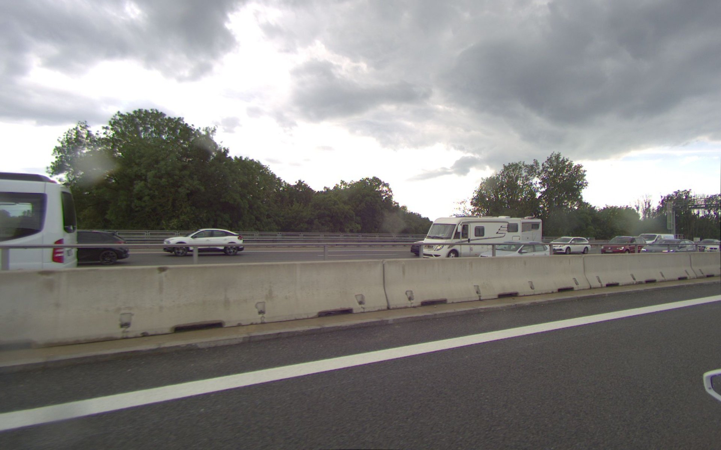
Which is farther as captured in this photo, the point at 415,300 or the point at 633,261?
the point at 633,261

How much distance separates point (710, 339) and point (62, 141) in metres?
62.1

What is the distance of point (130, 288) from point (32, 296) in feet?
3.12

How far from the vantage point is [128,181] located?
43823 millimetres

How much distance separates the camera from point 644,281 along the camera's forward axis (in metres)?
10.3

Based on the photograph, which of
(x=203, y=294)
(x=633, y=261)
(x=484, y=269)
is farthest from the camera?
(x=633, y=261)

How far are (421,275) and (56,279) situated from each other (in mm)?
5404

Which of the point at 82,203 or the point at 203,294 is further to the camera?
the point at 82,203

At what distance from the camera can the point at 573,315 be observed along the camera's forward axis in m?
6.46

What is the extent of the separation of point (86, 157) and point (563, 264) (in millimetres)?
47344

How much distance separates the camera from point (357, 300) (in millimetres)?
6128

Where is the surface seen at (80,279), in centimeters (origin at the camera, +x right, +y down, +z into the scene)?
(-340, 60, 444)

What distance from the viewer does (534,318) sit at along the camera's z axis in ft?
20.3

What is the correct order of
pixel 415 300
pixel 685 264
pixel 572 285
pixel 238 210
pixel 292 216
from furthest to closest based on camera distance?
pixel 292 216 → pixel 238 210 → pixel 685 264 → pixel 572 285 → pixel 415 300

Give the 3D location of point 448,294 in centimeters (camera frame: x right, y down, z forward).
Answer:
(164, 122, 709)

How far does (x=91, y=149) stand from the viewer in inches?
1621

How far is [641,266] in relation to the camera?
35.7 feet

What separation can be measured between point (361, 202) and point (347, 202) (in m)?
3.15

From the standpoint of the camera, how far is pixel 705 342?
5059 mm

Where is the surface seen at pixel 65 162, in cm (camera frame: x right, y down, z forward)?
(-3798, -795, 4714)

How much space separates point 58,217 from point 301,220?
6134cm

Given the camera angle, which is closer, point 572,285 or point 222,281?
point 222,281

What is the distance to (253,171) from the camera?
5051 centimetres
